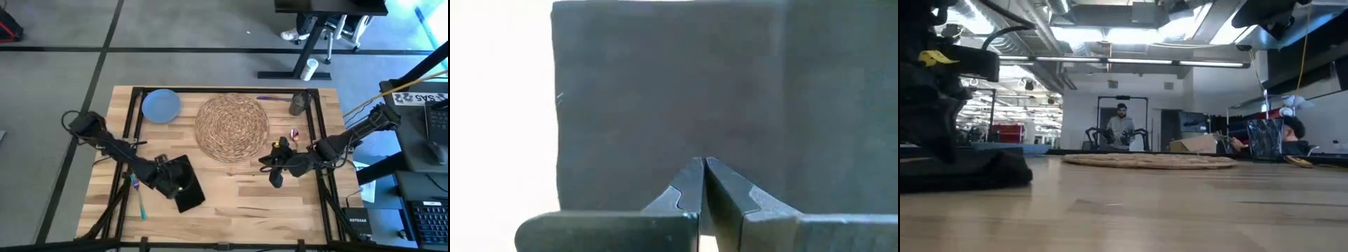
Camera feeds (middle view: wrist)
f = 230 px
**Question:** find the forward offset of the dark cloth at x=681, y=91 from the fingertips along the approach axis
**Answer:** 1.0 cm.

